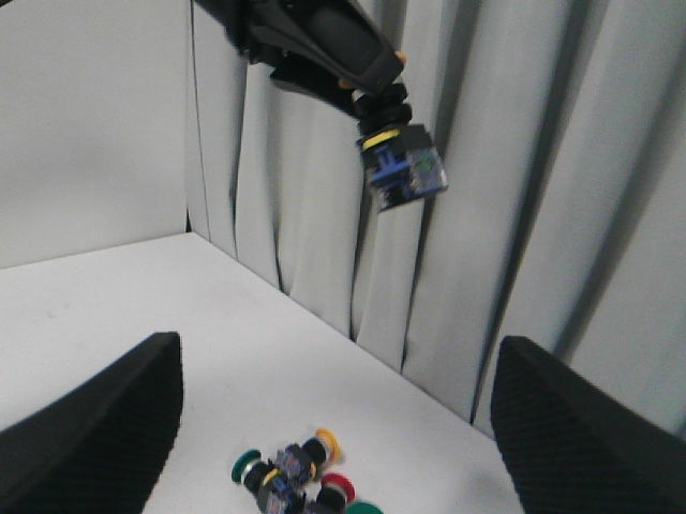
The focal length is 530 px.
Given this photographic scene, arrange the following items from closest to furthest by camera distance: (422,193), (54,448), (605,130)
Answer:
(54,448)
(422,193)
(605,130)

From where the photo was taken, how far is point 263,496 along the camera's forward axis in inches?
20.59

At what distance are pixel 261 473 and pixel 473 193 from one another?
376 mm

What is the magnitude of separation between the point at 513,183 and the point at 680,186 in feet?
0.51

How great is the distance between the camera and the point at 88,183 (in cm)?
88.5

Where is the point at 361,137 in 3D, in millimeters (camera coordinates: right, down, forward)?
(12, -56, 277)

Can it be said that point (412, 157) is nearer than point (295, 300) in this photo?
Yes

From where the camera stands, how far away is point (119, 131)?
2.902 feet

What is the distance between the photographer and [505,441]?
11.6 centimetres

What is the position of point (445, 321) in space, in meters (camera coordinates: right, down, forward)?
(0.135, 0.099, 0.673)

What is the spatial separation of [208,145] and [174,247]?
210 mm

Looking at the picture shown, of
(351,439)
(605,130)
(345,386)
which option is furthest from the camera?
(345,386)

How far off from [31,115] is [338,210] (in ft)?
1.54

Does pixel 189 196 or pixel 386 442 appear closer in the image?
pixel 386 442

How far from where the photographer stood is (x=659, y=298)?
483mm

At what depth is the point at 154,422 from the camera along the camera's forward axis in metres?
0.10

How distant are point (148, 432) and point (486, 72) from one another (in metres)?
0.55

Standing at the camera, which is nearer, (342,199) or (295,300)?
(342,199)

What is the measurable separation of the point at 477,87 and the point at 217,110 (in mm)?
485

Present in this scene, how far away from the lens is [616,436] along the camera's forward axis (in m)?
0.08

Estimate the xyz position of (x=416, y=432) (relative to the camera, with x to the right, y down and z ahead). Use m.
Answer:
(0.097, 0.237, 0.669)

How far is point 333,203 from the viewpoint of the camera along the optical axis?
76.3 cm

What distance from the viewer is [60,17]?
75.3 centimetres
